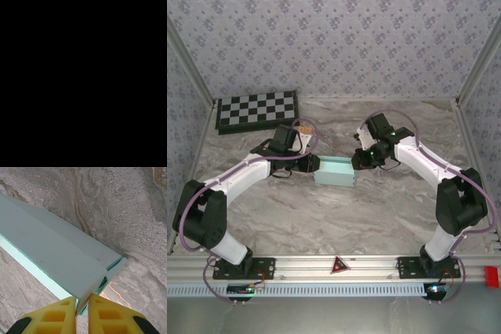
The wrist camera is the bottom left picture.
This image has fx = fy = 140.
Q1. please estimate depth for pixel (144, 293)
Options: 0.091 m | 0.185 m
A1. 0.185 m

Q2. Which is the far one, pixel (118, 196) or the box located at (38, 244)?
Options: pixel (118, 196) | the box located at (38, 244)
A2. pixel (118, 196)

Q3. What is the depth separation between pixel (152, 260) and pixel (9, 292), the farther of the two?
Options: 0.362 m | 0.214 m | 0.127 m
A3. 0.127 m

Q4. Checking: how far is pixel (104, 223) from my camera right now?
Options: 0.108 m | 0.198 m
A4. 0.198 m

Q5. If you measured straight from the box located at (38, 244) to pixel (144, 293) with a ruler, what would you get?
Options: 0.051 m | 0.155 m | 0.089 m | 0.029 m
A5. 0.155 m

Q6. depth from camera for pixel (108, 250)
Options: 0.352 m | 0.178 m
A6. 0.178 m

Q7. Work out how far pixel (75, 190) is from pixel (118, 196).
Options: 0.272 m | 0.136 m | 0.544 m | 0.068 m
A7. 0.068 m

